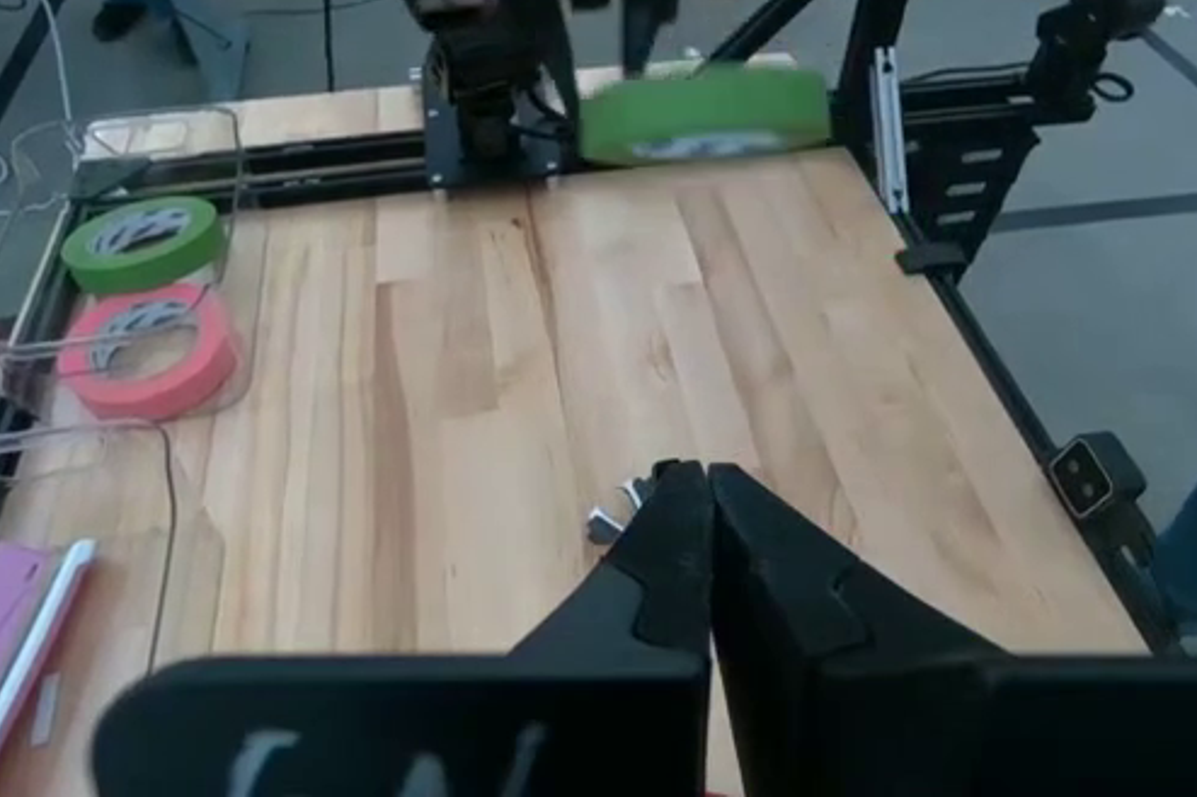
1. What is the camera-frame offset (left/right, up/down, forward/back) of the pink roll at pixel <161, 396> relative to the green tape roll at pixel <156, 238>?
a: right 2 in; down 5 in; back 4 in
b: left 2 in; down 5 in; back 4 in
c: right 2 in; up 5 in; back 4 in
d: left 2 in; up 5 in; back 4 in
a
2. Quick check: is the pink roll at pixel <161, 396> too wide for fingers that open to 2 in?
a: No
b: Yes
b
